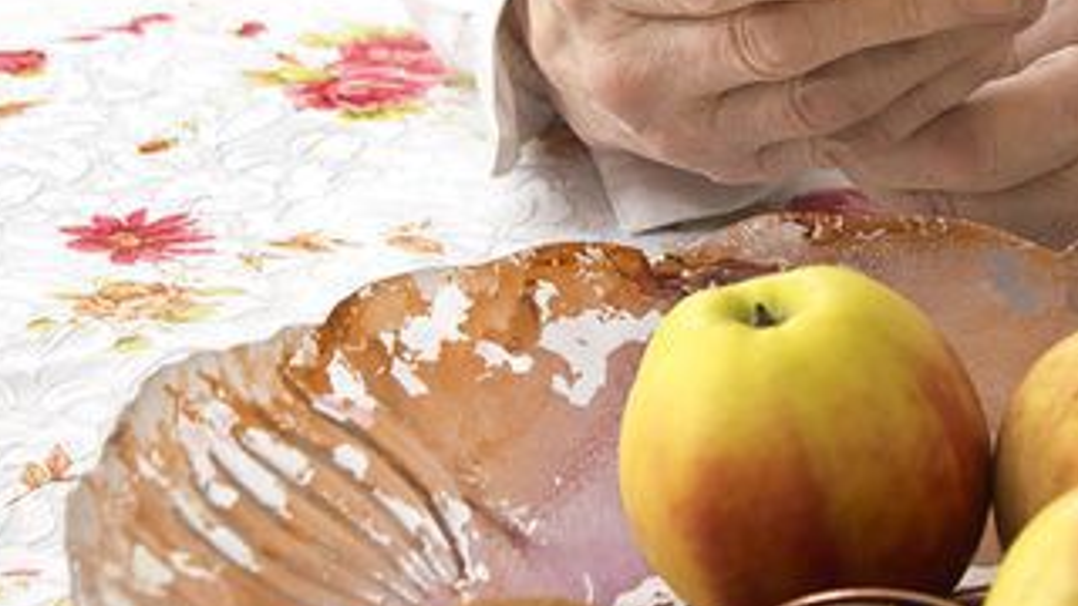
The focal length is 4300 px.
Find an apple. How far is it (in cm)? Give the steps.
Pixel: (803, 446)
Endpoints: (621, 449), (988, 439)
Apparent size = sqrt((988 - 621)^2 + (449 - 439)^2) = 367 px
True size ≈ 7.7 cm
Depth = focal length * true size / apparent size = 4300 * 7.7 / 367 = 90.2 cm
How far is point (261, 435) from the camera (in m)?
0.95
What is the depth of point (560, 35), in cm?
124.4
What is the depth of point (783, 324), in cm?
91.4
